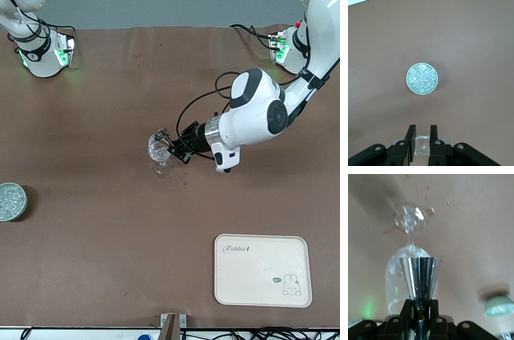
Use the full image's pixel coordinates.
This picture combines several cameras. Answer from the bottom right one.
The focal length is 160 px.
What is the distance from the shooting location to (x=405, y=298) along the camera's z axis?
0.20m

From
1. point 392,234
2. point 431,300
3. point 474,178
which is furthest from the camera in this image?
point 392,234

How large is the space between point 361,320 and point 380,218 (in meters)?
0.59

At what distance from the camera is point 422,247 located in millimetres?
400

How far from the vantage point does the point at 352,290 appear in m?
0.53

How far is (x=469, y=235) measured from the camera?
1.255 feet

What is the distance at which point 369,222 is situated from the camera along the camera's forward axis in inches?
12.91

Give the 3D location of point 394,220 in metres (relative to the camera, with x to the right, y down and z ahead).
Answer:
(-0.078, -0.077, 0.330)

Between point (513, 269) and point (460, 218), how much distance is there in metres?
0.30

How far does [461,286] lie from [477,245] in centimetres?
21.2

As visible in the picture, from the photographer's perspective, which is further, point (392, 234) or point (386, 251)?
point (386, 251)

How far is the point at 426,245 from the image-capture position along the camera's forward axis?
0.40m

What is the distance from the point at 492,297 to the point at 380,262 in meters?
0.48

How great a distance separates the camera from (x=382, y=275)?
0.47 metres

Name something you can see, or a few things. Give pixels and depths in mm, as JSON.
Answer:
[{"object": "shiny steel cone-shaped measuring cup", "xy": [420, 277], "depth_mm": 137}]

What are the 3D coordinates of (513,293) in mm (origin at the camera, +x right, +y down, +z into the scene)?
(345, 154, 654)

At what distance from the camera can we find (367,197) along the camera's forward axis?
0.940ft

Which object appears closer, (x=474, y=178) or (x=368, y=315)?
(x=474, y=178)
